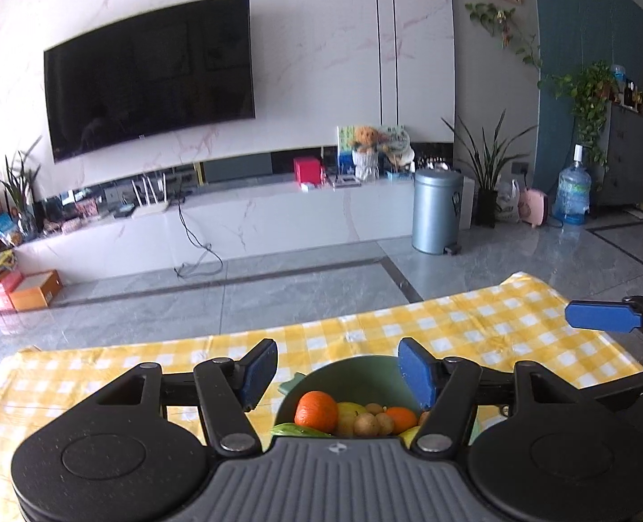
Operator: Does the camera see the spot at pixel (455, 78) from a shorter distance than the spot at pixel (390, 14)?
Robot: nope
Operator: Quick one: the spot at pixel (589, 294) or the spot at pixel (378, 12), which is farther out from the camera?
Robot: the spot at pixel (378, 12)
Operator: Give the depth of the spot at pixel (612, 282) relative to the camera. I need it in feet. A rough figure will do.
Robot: approximately 4 feet
